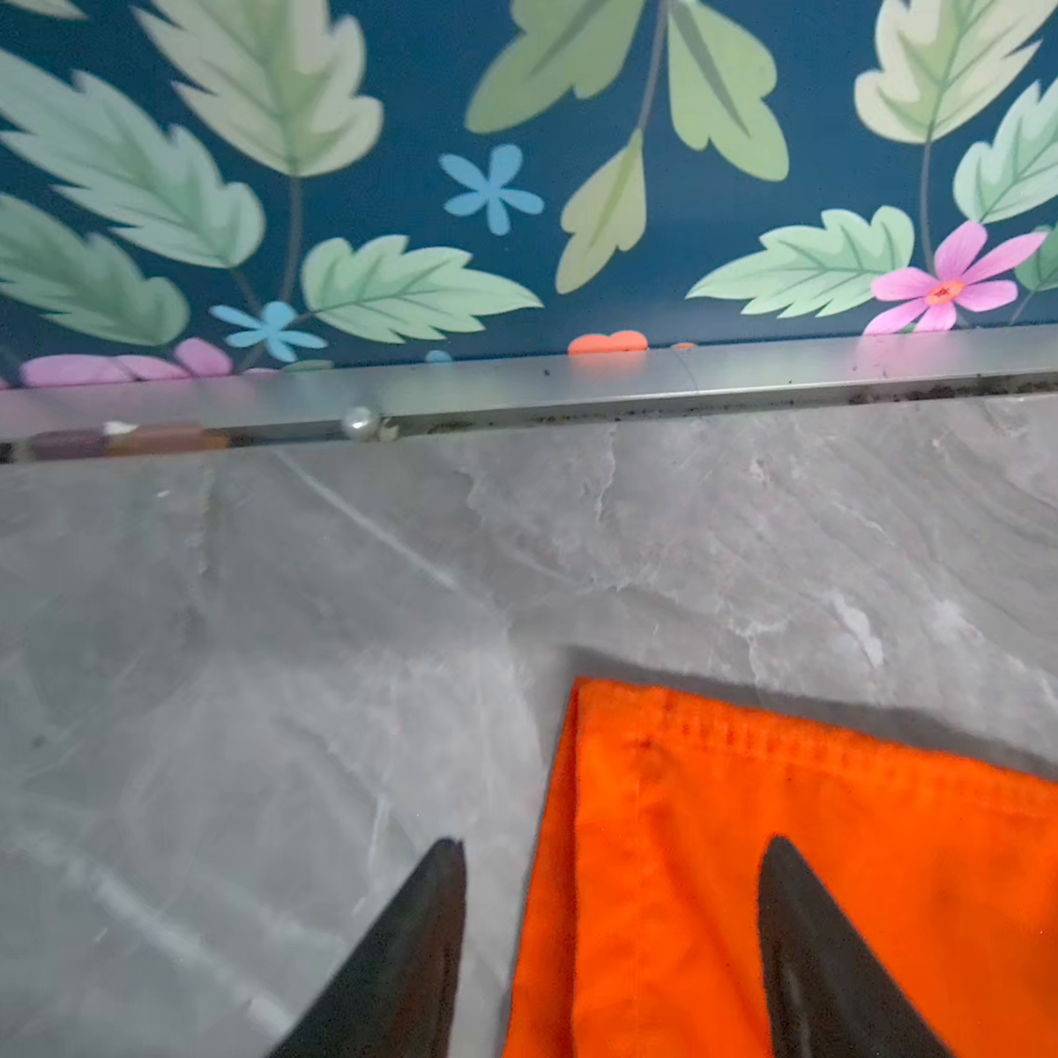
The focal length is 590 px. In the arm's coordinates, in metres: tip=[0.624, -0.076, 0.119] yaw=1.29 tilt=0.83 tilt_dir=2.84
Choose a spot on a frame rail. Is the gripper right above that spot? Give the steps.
Frame rail: at (811, 376)
Spot straight below the gripper: (603, 833)
Error right in the image: about 0.085 m
Error up in the image: about 0.154 m
Image right, in the arm's axes = (cos(yaw), sin(yaw)) = (cos(1.29), sin(1.29)) = (0.277, 0.961)
Image up, in the arm's axes = (-sin(yaw), cos(yaw)) = (-0.961, 0.277)
Move = error right * image right + error up * image up = 0.085 * (0.277, 0.961) + 0.154 * (-0.961, 0.277) = (-0.124, 0.124) m
Goal = tip + move = (0.624, -0.076) + (-0.124, 0.124) = (0.500, 0.048) m
Length of the move = sqrt((-0.124)^2 + 0.124^2) = 0.175 m
Lined up (within 0.02 m)? 0.175 >= 0.02, so no
